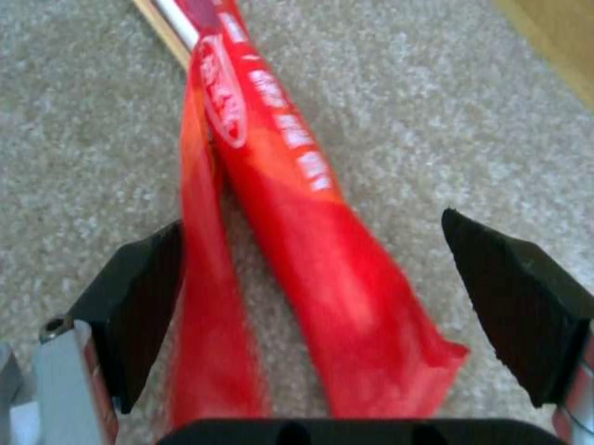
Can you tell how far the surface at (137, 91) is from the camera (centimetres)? Approximately 14.2 centimetres.
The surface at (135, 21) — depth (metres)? 0.154 metres, roughly.
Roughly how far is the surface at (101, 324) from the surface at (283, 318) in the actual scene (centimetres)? Somewhere around 7.3 centimetres.
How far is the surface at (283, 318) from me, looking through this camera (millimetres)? Roughly 129 millimetres.
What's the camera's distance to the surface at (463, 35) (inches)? Close to 8.8 inches.
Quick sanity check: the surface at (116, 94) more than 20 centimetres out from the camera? No.
